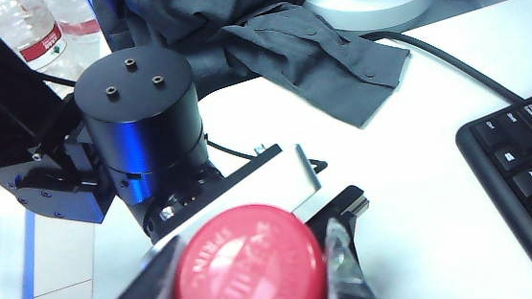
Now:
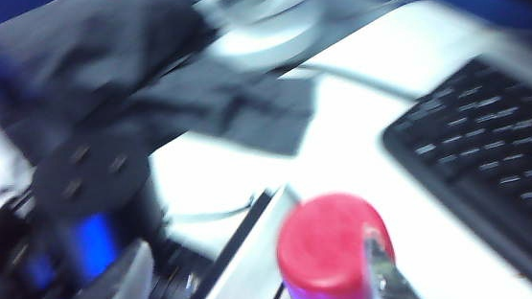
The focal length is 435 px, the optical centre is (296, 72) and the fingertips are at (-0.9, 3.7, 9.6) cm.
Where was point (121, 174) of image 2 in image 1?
[158, 91]
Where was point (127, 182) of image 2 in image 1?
[161, 99]
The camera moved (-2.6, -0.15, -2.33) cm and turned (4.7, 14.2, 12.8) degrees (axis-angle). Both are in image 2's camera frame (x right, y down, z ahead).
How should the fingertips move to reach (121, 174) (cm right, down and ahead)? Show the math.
In image 1: (158, 91)
Lens distortion: small
Without the rotation = (158, 91) rotated by (-4.7, -14.2, -12.8) degrees = (38, 179)
Shift in x = 38 - 121 = -83 px
Pixels from centre = 38 - 296 = -258 px
Depth = (focal length * move right - pixels from centre * move ahead) / shift = (435 * (-2.6) - (-258) * (-2.33)) / (-83) = (-1131 - 601.14) / (-83) = -1732.14 / (-83) = 20.9 cm
Right of the camera = (x - centre x) * depth / focal length = (121 - 296) * 20.9 / 435 = -8.4 cm
Down from the camera = (y - centre y) * depth / focal length = (174 - 72) * 20.9 / 435 = 4.9 cm
Offset = (right, down, depth) - fingertips = (-8.4, 4.9, 20.9) - (-0.9, 3.7, 9.6) = (-7.5, 1.2, 11.3) cm
Is that point where the fingertips would close? no
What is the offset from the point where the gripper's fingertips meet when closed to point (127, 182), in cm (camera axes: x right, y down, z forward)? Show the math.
In image 1: (161, 99)
Lens distortion: small
Without the rotation = (161, 99) rotated by (-4.7, -14.2, -12.8) degrees = (44, 187)
Shift in x = 44 - 127 = -83 px
Pixels from centre = 44 - 296 = -252 px
Depth = (focal length * move right - pixels from centre * move ahead) / shift = (435 * (-2.6) - (-252) * (-2.33)) / (-83) = (-1131 - 587.16) / (-83) = -1718.16 / (-83) = 20.7 cm
Right of the camera = (x - centre x) * depth / focal length = (127 - 296) * 20.7 / 435 = -8.0 cm
Down from the camera = (y - centre y) * depth / focal length = (182 - 72) * 20.7 / 435 = 5.2 cm
Offset = (right, down, depth) - fingertips = (-8.0, 5.2, 20.7) - (-0.9, 3.7, 9.6) = (-7.1, 1.5, 11.1) cm
Is that point where the fingertips would close? no
